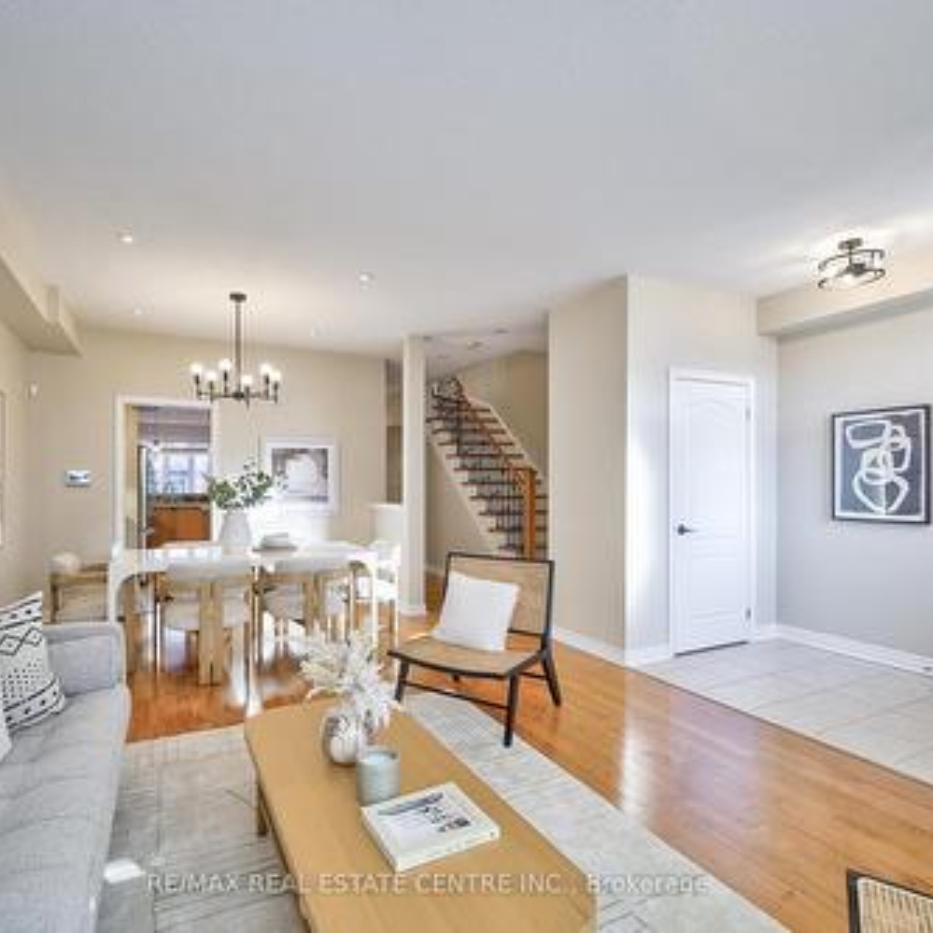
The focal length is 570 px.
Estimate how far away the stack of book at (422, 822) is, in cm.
143.3
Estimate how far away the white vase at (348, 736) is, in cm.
174.5
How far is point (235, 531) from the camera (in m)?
4.152
